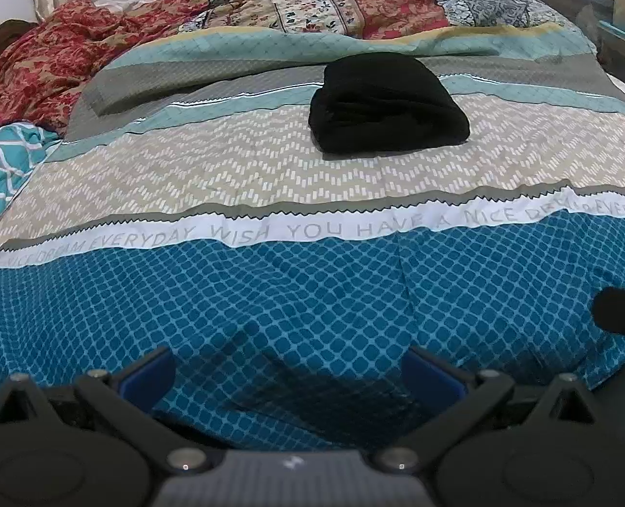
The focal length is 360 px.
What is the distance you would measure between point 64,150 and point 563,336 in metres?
0.85

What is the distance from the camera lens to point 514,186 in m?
0.35

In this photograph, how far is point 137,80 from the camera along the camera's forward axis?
0.67 m

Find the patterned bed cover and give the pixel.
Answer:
(236, 176)

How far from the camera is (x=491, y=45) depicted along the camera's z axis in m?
0.69

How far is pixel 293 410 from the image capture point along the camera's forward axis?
23.8 cm

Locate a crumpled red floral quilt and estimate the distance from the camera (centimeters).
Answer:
(42, 65), 64.5 centimeters

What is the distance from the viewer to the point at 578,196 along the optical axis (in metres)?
0.32

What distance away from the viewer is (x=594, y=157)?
0.38 metres

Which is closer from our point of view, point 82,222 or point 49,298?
point 49,298

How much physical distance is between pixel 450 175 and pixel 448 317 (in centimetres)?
19.6

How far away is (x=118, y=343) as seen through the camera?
0.26 meters

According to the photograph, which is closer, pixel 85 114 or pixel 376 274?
pixel 376 274

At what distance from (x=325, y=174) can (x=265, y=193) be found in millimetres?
73

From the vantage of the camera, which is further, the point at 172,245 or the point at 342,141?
the point at 342,141

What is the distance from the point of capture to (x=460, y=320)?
9.51 inches

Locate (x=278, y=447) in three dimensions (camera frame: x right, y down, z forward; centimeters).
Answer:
(-2.3, 14.0, 23.3)

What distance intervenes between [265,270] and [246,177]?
6.03 inches

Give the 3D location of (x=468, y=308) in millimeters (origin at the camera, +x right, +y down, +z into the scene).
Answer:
(116, 40, 249)
